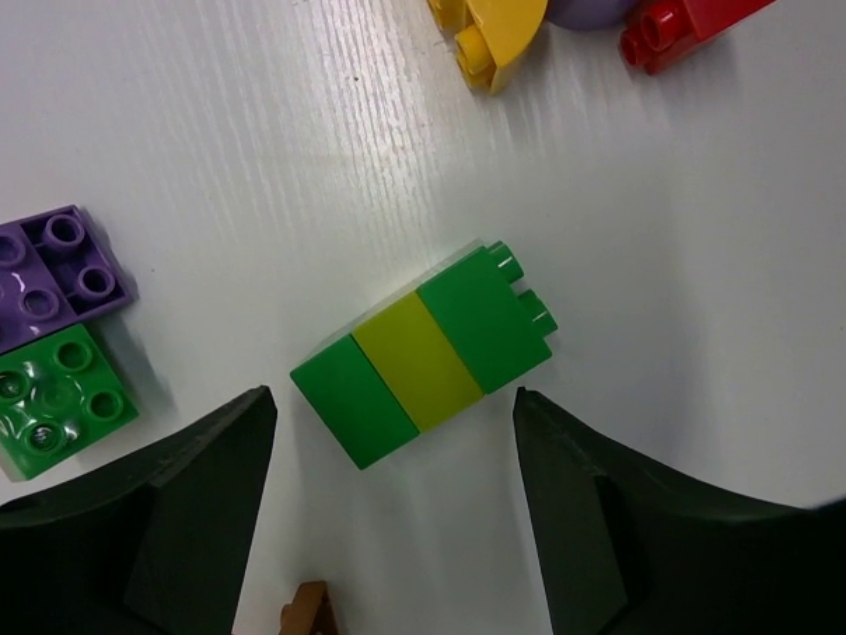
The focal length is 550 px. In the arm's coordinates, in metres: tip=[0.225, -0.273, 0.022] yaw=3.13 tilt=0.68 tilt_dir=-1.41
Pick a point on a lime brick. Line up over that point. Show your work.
Lime brick: at (404, 342)
Going straight down, the gripper lands at: (392, 405)
Gap right in the picture ~ 0.006 m
Gap up in the picture ~ 0.020 m
Picture right, in the arm's axes = (cos(yaw), sin(yaw)) = (cos(3.13), sin(3.13)) = (-1.000, 0.012)
Picture up, in the arm's axes = (-sin(yaw), cos(yaw)) = (-0.012, -1.000)
Move = gap right * picture right + gap up * picture up = 0.006 * (-1.000, 0.012) + 0.020 * (-0.012, -1.000) = (-0.006, -0.020) m
New position = tip + move = (0.225, -0.273) + (-0.006, -0.020) = (0.219, -0.293) m
Length of the move = sqrt((-0.006)**2 + (-0.020)**2) = 0.021 m
Lined up before the move (within 0.02 m)? 0.021 >= 0.02, so no
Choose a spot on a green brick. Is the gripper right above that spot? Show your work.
Green brick: at (42, 400)
Going straight down, the gripper lands at: (392, 405)
Gap right in the picture ~ -0.089 m
Gap up in the picture ~ 0.004 m
Picture right, in the arm's axes = (cos(yaw), sin(yaw)) = (cos(3.13), sin(3.13)) = (-1.000, 0.012)
Picture up, in the arm's axes = (-sin(yaw), cos(yaw)) = (-0.012, -1.000)
Move = gap right * picture right + gap up * picture up = -0.089 * (-1.000, 0.012) + 0.004 * (-0.012, -1.000) = (0.089, -0.005) m
New position = tip + move = (0.225, -0.273) + (0.089, -0.005) = (0.314, -0.278) m
Length of the move = sqrt(0.089**2 + (-0.005)**2) = 0.089 m
Lined up (within 0.02 m)? 0.089 >= 0.02, so no
